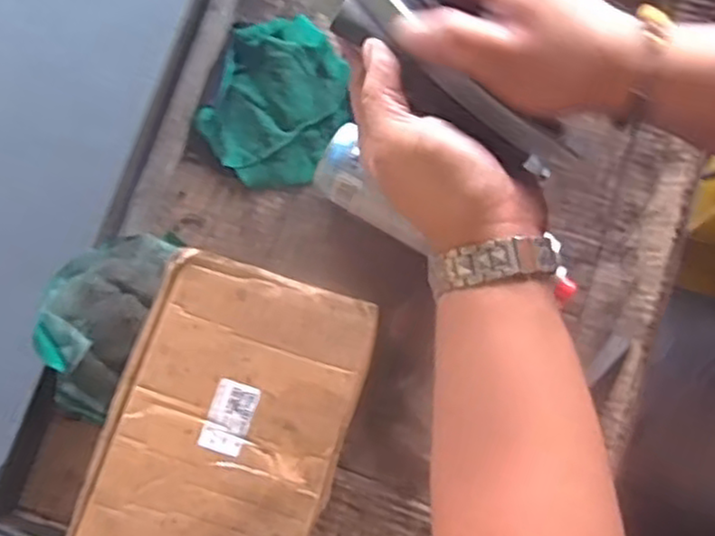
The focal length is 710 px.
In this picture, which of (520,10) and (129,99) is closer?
(520,10)

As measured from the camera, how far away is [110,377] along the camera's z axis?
0.580 meters

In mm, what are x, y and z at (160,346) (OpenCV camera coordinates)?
(-144, 57, 527)

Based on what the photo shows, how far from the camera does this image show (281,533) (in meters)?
0.497

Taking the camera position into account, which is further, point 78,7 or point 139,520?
point 78,7

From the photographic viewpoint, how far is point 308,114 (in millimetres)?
620

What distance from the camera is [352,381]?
1.689ft

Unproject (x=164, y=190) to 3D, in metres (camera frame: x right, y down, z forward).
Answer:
(-0.164, -0.066, 0.611)

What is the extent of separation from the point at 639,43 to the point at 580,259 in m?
0.283

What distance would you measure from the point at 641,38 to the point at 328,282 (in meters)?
0.327

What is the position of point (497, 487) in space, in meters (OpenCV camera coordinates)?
(0.062, 0.097, 0.309)

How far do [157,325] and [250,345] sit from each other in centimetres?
7.0

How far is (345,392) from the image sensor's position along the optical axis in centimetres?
51.3

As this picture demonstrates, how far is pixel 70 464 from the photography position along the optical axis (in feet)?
1.962

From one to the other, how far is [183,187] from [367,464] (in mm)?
282

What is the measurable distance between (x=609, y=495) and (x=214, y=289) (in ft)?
1.044

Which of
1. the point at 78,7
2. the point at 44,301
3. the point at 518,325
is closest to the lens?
the point at 518,325

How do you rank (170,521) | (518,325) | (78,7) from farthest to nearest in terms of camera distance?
1. (78,7)
2. (170,521)
3. (518,325)

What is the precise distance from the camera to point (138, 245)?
1.947 feet

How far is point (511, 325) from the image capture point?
1.056 feet

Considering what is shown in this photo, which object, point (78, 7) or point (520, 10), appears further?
point (78, 7)

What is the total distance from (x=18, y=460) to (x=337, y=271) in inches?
11.41

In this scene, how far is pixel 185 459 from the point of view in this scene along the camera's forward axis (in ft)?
1.679
